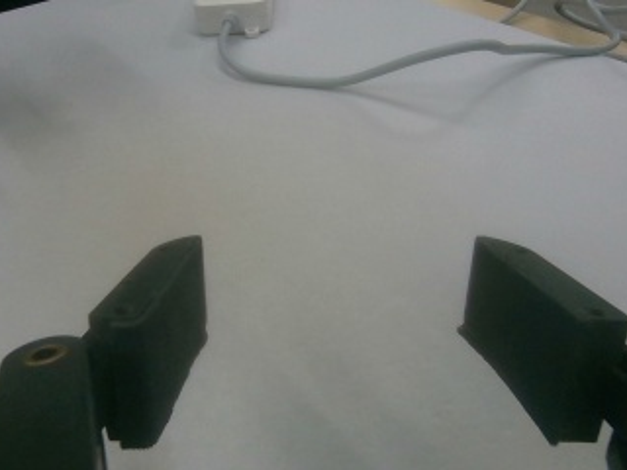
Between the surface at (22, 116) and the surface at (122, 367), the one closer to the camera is the surface at (122, 367).
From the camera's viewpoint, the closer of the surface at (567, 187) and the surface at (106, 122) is the surface at (567, 187).
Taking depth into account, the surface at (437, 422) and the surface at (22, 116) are 34.6 cm apart.
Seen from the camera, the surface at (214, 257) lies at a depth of 22.4 cm.
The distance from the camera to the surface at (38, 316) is 20.1 cm.
